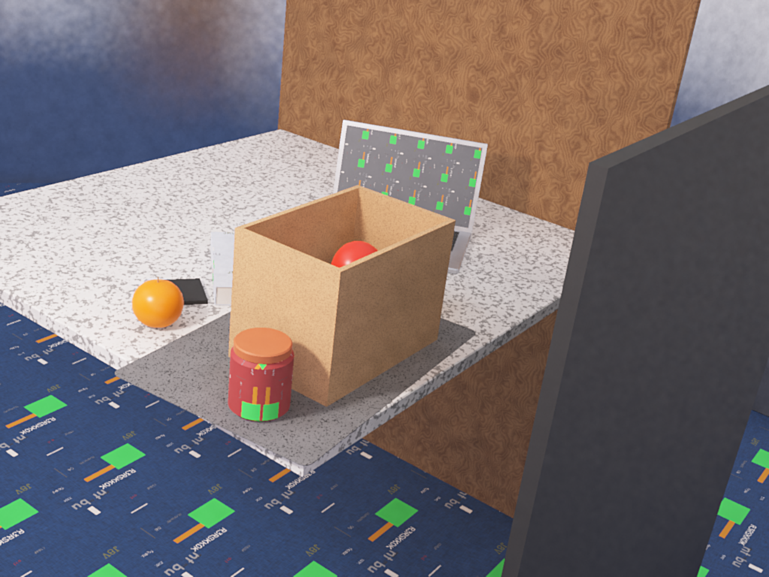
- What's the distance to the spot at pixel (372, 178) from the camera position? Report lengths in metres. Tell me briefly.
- Depth: 2.10 meters.
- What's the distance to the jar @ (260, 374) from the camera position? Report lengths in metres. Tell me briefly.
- Depth: 1.33 meters.
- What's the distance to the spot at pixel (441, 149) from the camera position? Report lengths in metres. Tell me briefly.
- Depth: 2.06 meters.
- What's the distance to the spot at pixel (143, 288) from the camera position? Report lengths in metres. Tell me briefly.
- Depth: 1.55 meters.
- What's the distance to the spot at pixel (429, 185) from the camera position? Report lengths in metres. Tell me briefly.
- Depth: 2.08 meters.
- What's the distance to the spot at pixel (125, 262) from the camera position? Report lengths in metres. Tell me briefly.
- Depth: 1.79 meters.
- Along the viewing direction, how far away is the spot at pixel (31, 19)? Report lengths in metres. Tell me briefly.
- Depth: 4.00 meters.
